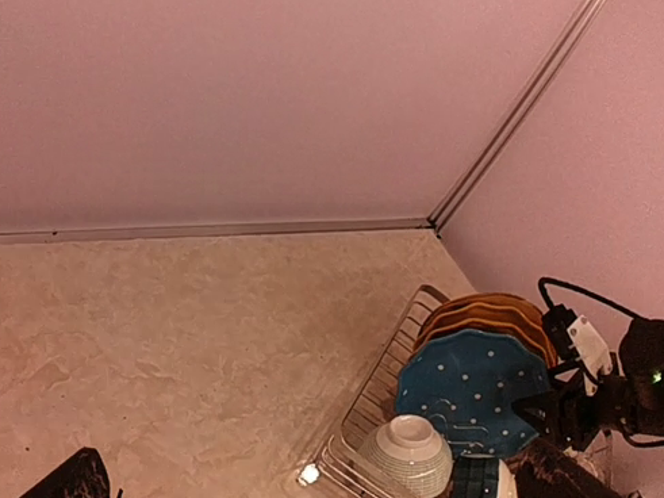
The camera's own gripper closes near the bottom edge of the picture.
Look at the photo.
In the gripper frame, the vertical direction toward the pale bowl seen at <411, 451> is down.
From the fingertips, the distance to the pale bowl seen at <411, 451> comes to 403 mm.
